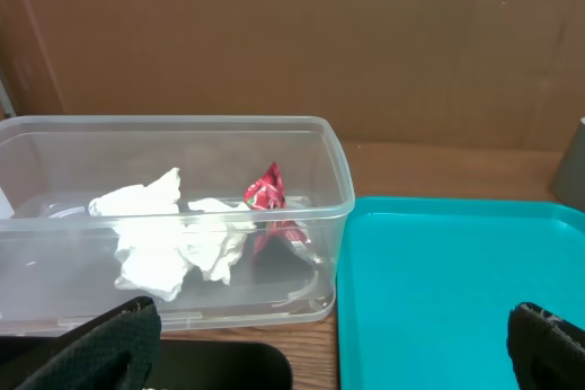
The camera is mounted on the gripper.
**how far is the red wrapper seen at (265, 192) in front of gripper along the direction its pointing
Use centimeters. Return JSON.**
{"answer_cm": 28.2}

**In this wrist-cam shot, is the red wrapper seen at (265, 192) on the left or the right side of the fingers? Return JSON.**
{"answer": "left"}

